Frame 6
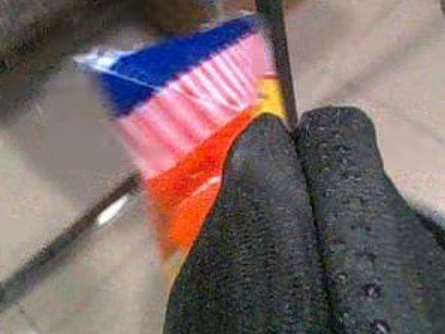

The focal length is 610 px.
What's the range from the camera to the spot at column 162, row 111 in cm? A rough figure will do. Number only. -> 11
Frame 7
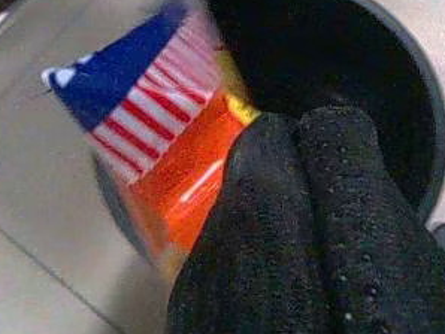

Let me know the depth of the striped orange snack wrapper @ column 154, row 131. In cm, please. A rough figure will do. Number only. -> 12
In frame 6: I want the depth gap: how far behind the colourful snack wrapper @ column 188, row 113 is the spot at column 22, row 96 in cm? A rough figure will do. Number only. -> 93
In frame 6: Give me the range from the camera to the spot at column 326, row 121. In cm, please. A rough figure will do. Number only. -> 9
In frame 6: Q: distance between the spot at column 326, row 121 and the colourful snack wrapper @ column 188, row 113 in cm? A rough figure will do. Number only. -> 3
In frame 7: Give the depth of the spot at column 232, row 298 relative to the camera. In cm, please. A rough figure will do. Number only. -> 6
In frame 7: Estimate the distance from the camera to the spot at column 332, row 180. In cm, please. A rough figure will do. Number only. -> 7
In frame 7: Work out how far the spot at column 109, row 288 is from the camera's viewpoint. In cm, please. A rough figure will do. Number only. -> 68
